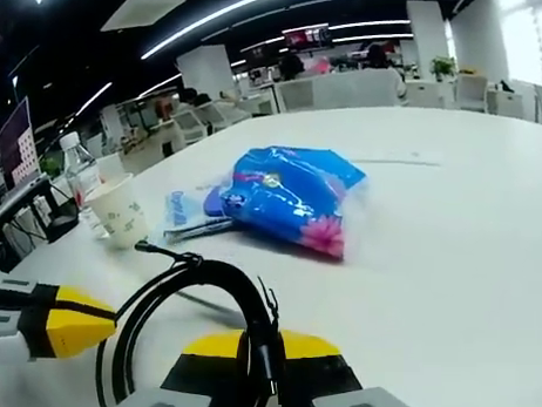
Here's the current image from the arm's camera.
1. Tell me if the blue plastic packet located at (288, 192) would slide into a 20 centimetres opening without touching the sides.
yes
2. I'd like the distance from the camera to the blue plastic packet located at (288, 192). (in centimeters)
around 21.9 centimetres
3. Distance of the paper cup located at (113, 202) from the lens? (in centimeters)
around 26.5 centimetres
